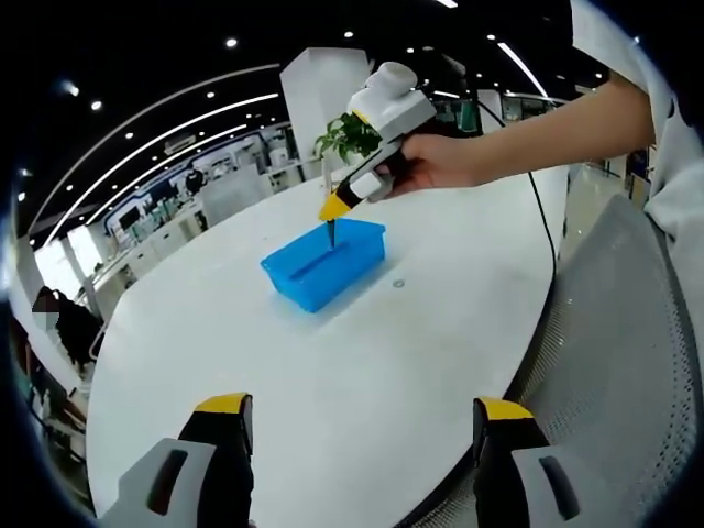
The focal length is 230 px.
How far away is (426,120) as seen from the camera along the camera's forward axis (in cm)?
18.0

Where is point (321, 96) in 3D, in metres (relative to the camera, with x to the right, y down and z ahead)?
(-0.581, -2.517, 2.280)

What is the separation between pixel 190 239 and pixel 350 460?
290.0 centimetres

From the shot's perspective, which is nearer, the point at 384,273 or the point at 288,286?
the point at 288,286

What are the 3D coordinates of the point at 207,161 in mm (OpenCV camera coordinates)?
(-3488, -2752, 3687)

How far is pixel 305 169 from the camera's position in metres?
3.30

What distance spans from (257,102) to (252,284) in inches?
224.42

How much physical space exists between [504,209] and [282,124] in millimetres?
5691

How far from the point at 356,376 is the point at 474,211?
44.0 centimetres

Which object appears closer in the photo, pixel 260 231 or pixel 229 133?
pixel 260 231

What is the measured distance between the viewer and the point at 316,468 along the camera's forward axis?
14.7cm

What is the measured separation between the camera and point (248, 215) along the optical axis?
837 millimetres

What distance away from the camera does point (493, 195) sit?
541 millimetres

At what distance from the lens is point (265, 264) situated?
32.9 centimetres

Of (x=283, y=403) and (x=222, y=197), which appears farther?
(x=222, y=197)

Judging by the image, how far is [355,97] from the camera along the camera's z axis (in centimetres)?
17.7

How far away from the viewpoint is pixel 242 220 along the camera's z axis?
79.0 cm

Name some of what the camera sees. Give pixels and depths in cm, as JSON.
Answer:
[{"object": "small flat washer", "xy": [398, 284], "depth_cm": 31.6}, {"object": "smooth white desk", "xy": [363, 352], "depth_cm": 23.8}]
